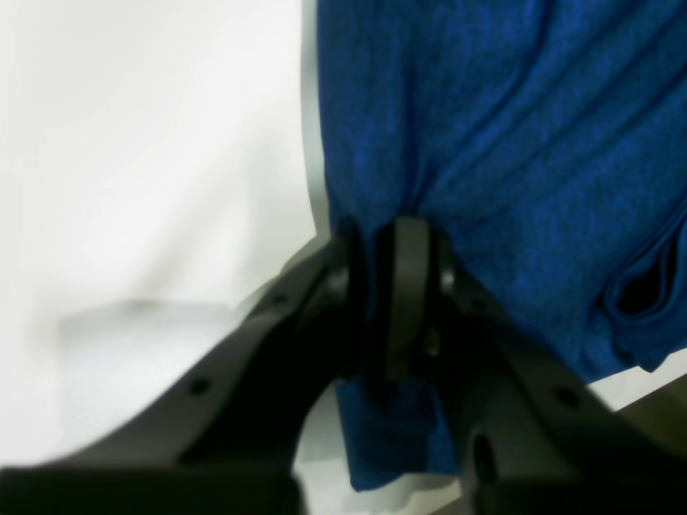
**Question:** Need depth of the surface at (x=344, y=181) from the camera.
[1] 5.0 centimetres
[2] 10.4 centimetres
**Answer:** 2

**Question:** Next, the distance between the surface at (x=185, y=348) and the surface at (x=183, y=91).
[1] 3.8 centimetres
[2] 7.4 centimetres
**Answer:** 2

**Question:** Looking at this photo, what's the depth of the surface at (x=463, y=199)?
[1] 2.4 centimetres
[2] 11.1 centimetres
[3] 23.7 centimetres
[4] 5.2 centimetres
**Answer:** 2

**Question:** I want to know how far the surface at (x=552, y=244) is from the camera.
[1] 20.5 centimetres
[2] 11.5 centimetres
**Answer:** 2

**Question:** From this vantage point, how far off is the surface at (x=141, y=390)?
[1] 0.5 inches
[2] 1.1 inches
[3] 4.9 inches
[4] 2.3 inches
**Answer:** 3

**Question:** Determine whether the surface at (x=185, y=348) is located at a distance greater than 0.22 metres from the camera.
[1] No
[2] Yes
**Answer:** 1

